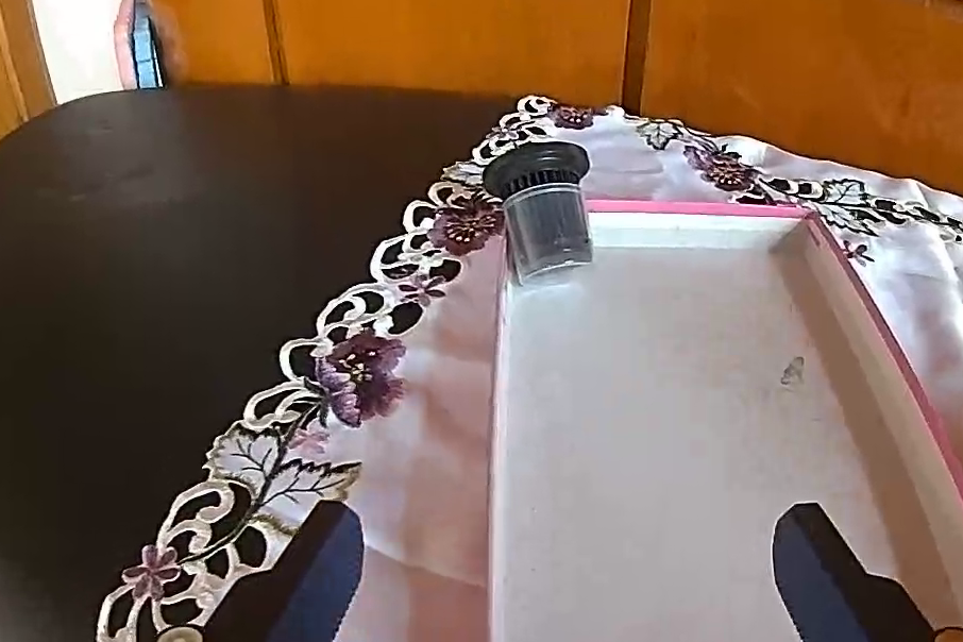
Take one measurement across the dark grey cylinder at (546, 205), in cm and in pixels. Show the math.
Actual span: about 6.8 cm
Edges: (526, 143), (567, 267)
Span in pixels = sqrt((567 - 526)^2 + (267 - 143)^2) = 131 px
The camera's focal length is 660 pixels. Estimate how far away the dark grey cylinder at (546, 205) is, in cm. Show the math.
Depth = focal length * actual span / span in pixels = 660 * 6.8 / 131 = 34.3 cm
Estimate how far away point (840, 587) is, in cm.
8.5
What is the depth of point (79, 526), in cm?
23.0
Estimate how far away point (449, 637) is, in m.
0.212
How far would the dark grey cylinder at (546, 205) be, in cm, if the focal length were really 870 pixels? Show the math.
Depth = focal length * actual span / span in pixels = 870 * 6.8 / 131 = 45.2 cm
